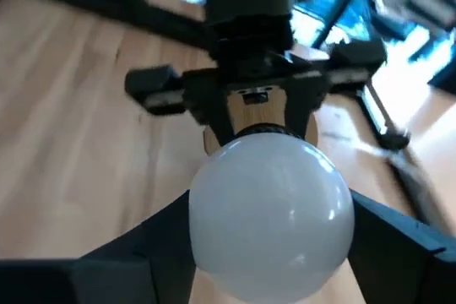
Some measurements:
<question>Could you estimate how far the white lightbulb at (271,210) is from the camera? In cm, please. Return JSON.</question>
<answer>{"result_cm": 8.1}</answer>
